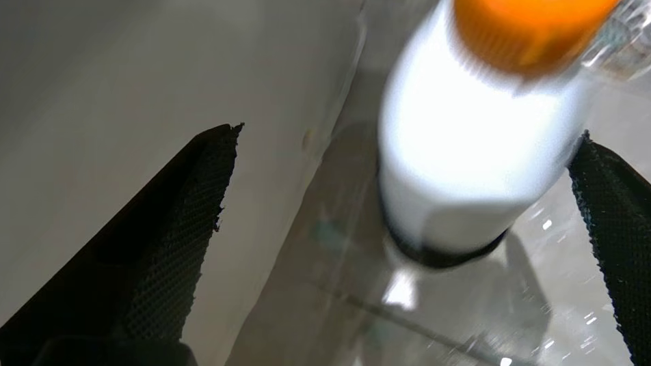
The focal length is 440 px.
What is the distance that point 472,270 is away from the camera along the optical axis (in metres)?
0.307

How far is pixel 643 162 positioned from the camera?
0.305 m

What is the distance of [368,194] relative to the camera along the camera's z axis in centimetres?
33.9

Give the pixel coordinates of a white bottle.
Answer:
(469,145)

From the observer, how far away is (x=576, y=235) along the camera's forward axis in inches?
12.13

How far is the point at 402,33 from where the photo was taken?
1.286 feet
